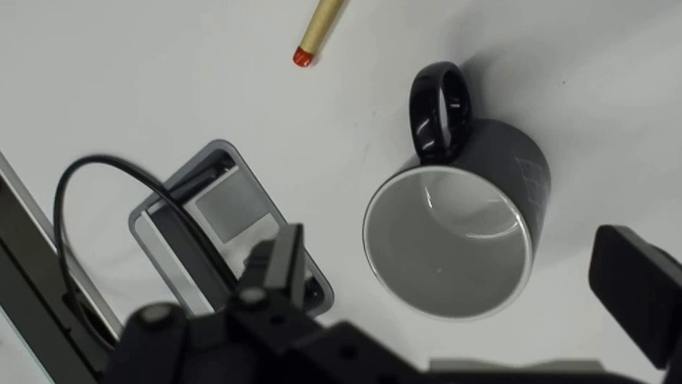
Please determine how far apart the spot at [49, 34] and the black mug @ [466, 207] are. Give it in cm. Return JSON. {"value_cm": 38.3}
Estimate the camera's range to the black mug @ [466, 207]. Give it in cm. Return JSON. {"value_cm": 33.1}
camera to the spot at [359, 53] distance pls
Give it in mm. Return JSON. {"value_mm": 344}
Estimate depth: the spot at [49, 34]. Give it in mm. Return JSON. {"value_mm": 460}
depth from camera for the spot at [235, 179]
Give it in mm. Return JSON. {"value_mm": 429}
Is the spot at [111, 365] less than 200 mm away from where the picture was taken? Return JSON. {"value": true}
